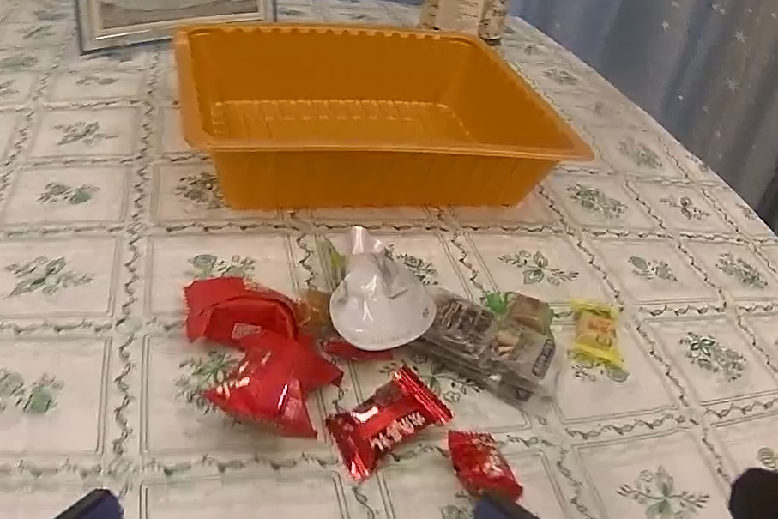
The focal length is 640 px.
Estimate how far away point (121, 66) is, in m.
0.54
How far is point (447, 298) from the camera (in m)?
0.33
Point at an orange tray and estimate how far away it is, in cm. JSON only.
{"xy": [304, 116], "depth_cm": 49.9}
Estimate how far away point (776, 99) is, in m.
1.02
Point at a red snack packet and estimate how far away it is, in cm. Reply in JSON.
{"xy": [400, 407], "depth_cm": 27.8}
